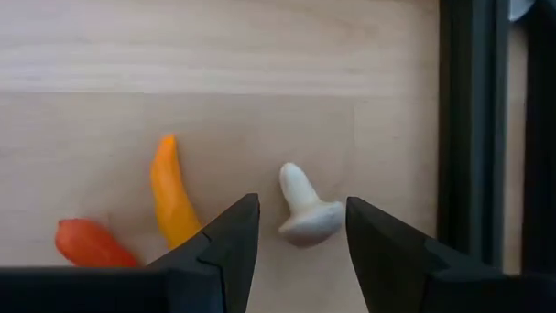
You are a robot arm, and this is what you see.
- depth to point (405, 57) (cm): 14.1
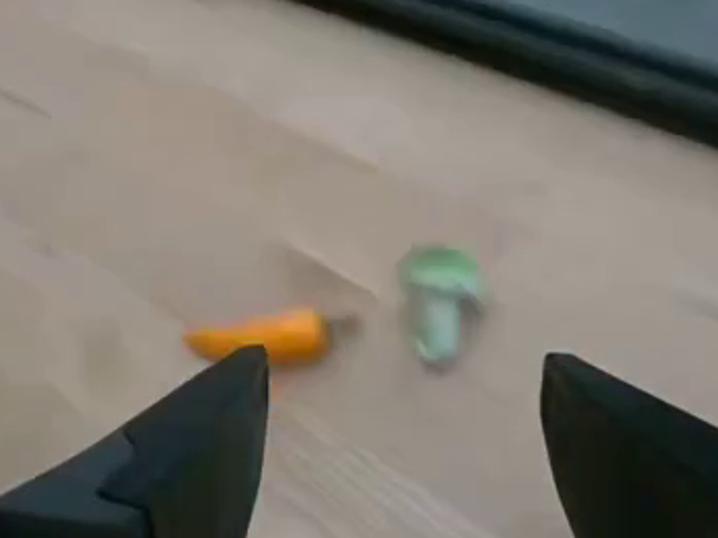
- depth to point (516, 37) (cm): 26.5
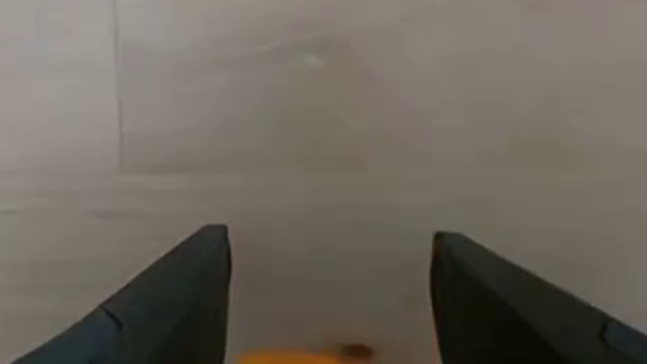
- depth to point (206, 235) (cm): 10.0
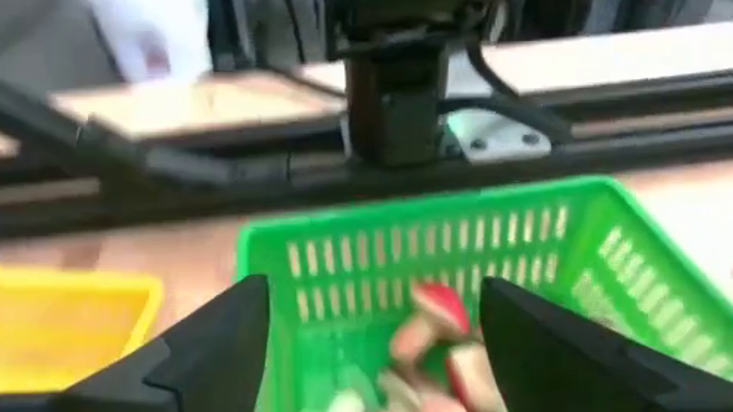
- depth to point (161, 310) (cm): 22.3
